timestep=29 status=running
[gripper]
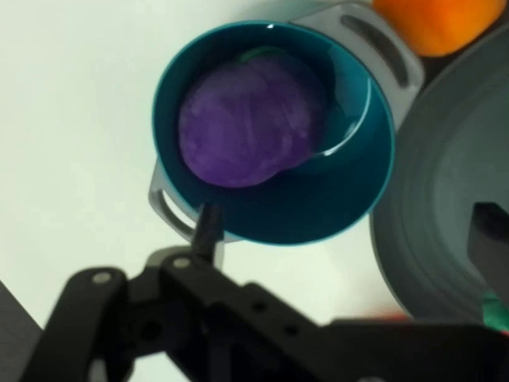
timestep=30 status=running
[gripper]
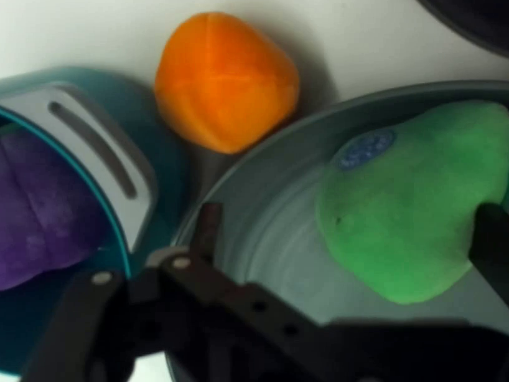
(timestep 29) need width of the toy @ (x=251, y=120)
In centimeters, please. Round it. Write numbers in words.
eight centimetres

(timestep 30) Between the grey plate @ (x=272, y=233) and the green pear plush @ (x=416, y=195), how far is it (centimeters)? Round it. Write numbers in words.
nine centimetres

